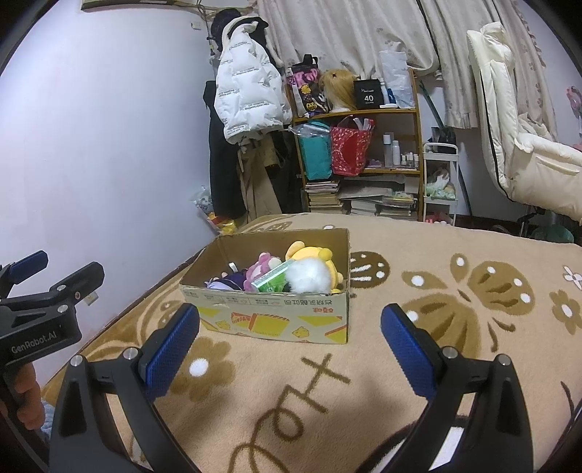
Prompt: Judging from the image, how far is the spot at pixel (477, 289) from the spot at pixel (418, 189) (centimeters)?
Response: 96.9 cm

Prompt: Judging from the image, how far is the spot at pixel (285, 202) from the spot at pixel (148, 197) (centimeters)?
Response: 83.5 cm

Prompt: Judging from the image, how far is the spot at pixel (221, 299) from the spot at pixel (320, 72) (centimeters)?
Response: 134.1 cm

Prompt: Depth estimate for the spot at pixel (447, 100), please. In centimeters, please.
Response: 83.7 cm

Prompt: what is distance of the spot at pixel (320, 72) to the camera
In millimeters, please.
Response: 1042 mm

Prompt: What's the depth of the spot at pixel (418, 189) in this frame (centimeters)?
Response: 110.0 cm

